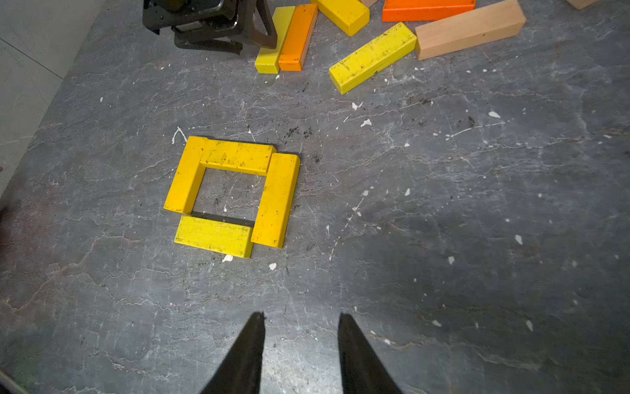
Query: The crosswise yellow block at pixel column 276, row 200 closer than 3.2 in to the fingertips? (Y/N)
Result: N
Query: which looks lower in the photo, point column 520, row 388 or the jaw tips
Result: point column 520, row 388
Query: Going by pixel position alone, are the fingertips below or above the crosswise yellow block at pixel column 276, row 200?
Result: below
